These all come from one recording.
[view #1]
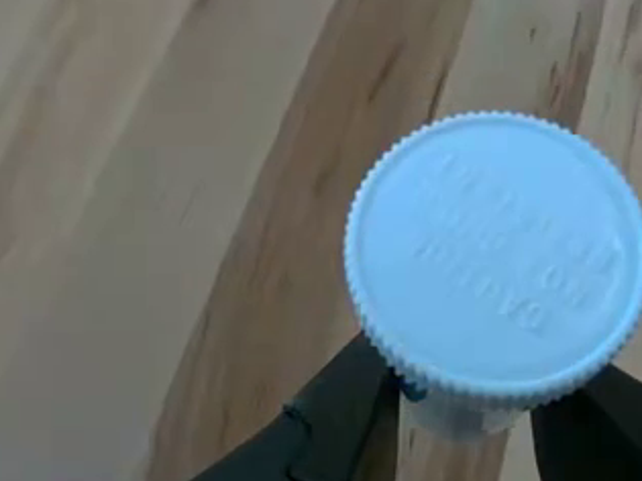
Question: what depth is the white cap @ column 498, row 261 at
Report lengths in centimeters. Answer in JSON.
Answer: {"estimate_cm": 6.4}

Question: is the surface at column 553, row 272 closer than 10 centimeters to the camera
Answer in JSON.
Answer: {"estimate": true}

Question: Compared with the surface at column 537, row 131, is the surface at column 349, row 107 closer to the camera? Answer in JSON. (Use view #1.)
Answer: {"estimate": false}

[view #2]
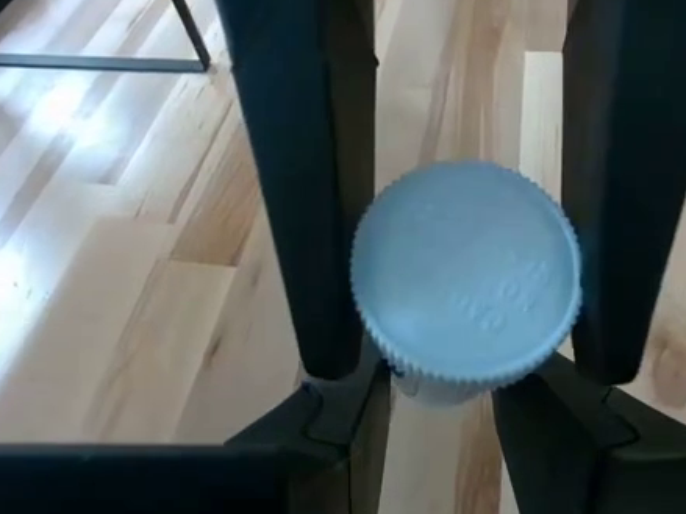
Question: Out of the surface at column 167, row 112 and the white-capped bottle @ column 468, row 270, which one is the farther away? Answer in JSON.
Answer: {"estimate": "surface at column 167, row 112"}

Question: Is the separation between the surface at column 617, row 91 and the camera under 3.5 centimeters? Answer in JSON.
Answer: {"estimate": false}

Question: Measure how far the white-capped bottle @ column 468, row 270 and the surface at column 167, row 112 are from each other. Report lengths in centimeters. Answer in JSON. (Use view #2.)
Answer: {"estimate_cm": 31.1}

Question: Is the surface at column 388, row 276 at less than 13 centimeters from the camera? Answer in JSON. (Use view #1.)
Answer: {"estimate": true}

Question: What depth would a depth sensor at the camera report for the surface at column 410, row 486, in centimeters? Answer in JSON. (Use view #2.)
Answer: {"estimate_cm": 18.6}

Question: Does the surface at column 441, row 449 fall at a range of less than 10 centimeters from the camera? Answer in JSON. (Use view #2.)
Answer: {"estimate": false}

